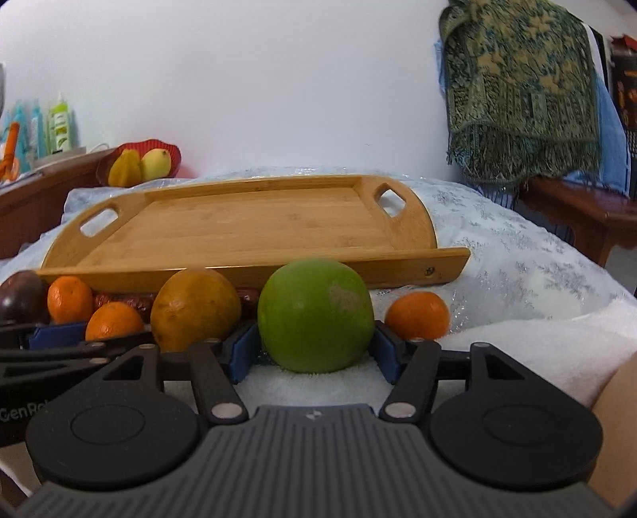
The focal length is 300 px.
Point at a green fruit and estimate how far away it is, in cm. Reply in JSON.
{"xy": [315, 312], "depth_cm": 10.5}
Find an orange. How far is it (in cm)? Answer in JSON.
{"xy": [419, 315], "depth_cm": 13.7}
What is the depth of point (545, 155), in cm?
57.5
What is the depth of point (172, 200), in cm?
38.6
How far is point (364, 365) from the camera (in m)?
0.116
